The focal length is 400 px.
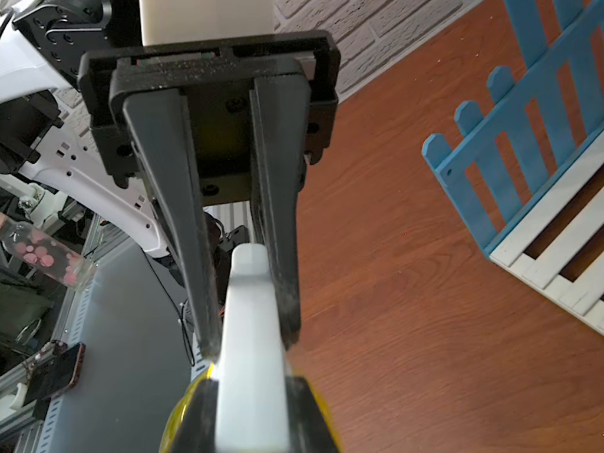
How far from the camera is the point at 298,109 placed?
5.44 inches

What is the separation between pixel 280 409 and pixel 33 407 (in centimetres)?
98.8

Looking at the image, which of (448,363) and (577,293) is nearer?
(577,293)

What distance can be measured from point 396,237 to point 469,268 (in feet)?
0.315

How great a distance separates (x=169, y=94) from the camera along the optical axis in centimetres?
13.0

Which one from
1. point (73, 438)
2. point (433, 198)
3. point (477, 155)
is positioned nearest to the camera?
point (477, 155)

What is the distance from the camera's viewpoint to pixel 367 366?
1.513ft

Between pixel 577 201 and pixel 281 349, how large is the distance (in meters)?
0.422

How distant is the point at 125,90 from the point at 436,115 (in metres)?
0.524

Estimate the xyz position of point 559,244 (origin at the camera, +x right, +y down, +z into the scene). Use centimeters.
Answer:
(23.0, 1.2, 39.6)

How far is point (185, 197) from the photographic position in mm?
124

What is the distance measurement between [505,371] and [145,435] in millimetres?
496

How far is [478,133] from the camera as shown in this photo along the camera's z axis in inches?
13.33

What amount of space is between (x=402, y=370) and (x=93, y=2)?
40.9cm

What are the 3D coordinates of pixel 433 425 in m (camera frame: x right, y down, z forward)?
(0.115, 0.165, 0.401)

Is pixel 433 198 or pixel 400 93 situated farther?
pixel 400 93

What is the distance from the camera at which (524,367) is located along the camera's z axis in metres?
0.383

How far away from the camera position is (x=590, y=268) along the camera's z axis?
1.228 feet

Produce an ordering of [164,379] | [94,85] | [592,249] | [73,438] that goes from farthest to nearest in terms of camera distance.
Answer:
[73,438] > [164,379] > [592,249] > [94,85]

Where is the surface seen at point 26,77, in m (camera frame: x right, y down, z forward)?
(-0.207, -0.104, 0.266)

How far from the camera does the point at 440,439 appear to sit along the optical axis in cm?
39.3

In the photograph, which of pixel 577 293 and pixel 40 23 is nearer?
pixel 40 23

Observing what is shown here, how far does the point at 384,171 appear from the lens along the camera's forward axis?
58.4 centimetres
